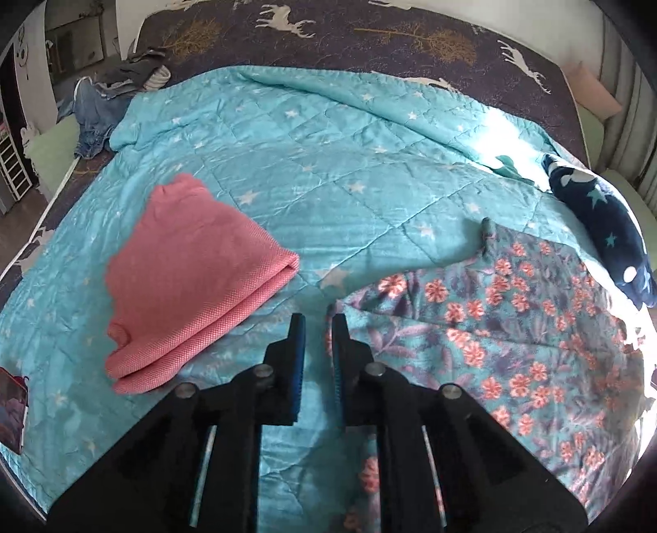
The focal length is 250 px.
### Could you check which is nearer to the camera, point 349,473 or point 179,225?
Pretty sure it's point 349,473.

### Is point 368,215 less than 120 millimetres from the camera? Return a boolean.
False

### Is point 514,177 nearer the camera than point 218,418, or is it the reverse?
Point 218,418, I think.

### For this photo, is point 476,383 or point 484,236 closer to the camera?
Point 476,383 is closest.

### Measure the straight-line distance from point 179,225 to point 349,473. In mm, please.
Close to 278 millimetres.

